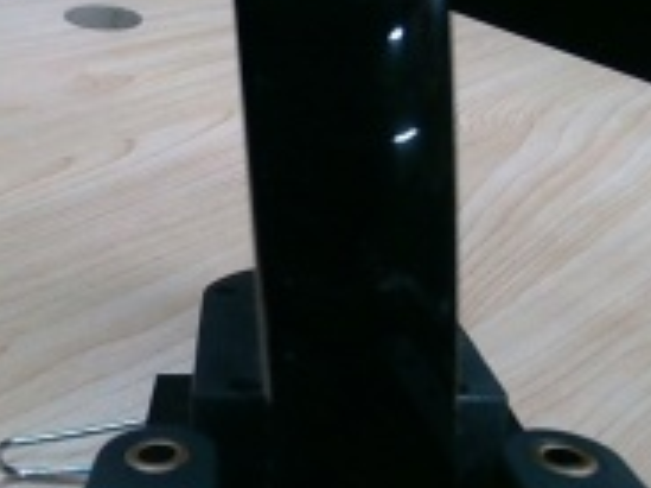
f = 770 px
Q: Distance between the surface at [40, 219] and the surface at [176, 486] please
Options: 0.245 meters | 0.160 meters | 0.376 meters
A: 0.245 meters
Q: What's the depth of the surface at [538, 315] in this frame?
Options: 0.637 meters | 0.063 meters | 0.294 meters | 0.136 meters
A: 0.294 meters
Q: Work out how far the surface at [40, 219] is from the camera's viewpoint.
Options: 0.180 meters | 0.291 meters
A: 0.291 meters
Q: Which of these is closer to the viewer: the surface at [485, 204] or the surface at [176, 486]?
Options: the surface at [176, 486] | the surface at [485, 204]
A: the surface at [176, 486]
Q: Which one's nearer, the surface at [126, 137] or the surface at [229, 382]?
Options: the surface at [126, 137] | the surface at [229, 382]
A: the surface at [229, 382]
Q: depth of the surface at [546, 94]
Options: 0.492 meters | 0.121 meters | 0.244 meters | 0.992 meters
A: 0.492 meters
